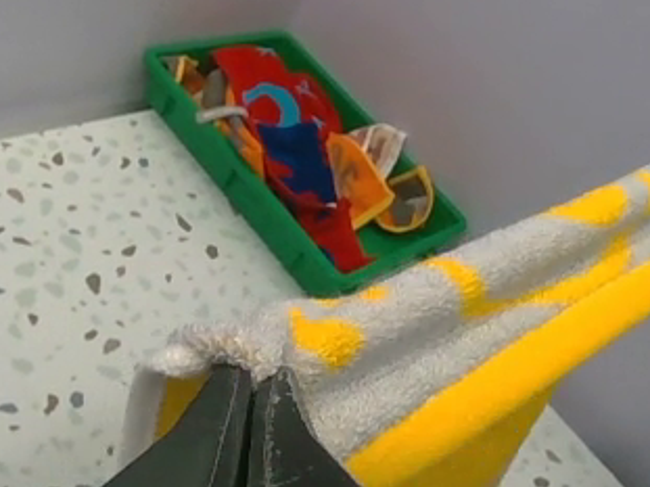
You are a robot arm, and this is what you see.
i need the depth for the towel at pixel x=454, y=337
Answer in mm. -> 187 mm or so.
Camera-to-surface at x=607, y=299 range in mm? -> Around 228 mm.
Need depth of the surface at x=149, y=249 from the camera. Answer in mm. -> Approximately 824 mm.
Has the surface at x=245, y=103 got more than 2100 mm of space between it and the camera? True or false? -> False.
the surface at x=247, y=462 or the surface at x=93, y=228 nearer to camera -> It's the surface at x=247, y=462.
